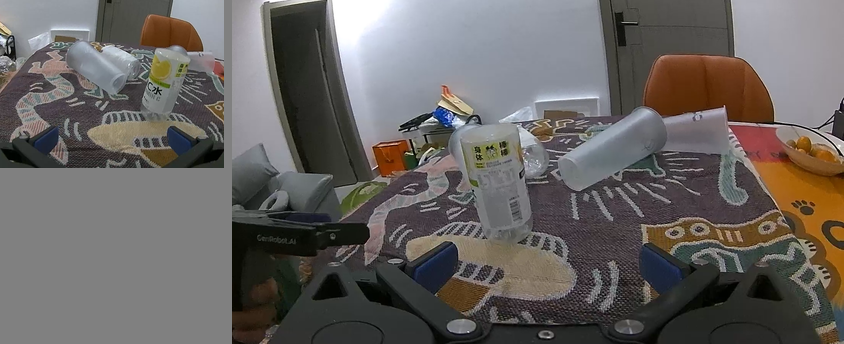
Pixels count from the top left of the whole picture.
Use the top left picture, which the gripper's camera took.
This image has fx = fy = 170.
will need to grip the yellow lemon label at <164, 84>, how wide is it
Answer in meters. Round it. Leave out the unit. 0.06
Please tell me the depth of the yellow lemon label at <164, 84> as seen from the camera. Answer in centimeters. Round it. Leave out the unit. 25
